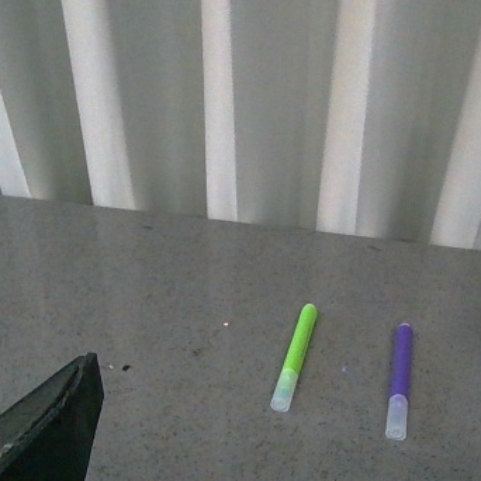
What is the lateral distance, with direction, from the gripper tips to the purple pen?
Right 3.8 inches.
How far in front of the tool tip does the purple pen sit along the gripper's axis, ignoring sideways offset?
Roughly 10.1 inches.
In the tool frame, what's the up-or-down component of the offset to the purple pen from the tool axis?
Down 10.3 inches.
